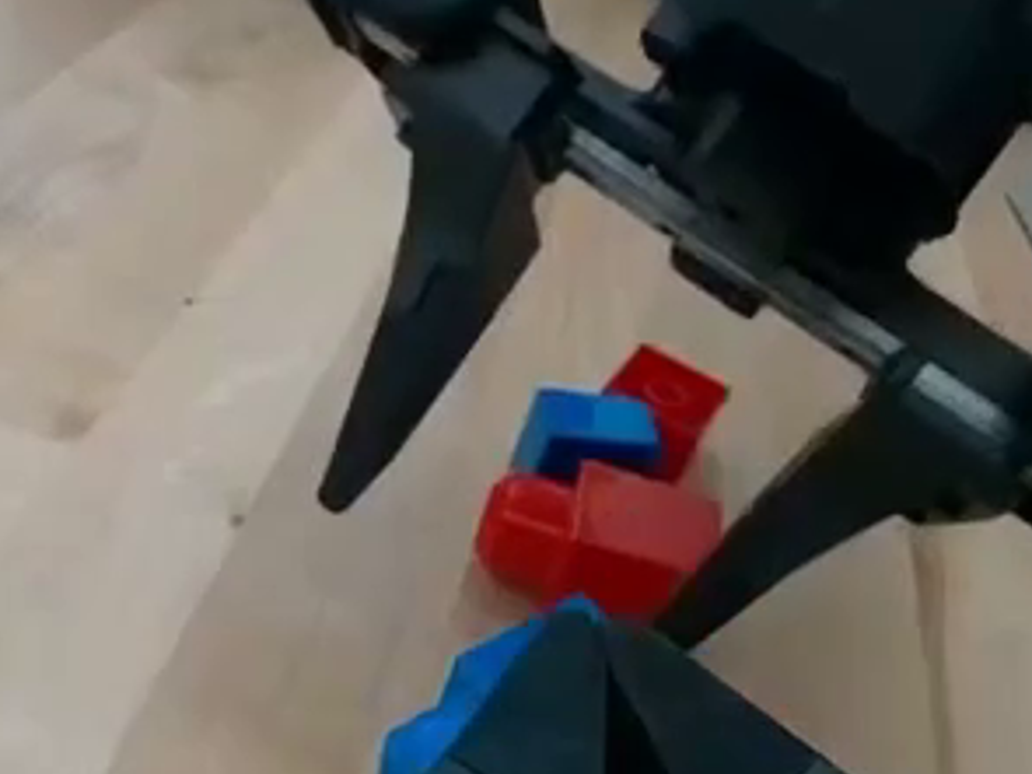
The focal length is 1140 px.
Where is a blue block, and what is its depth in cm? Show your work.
Location: (585, 425)
Opposite edges: (519, 436), (659, 436)
Apparent span = 659 - 519 = 140 px
Physical span ≈ 3.7 cm
Distance from the camera = focal length * physical span / apparent span = 1140 * 3.7 / 140 = 30.1 cm
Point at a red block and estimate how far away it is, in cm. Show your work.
Location: (655, 379)
Opposite edges: (609, 382), (700, 435)
Apparent span = sqrt((700 - 609)^2 + (435 - 382)^2) = 105 px
Physical span ≈ 3.1 cm
Distance from the camera = focal length * physical span / apparent span = 1140 * 3.1 / 105 = 33.7 cm
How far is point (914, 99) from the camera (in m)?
0.141
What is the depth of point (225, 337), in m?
0.333
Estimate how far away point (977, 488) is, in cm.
18.1
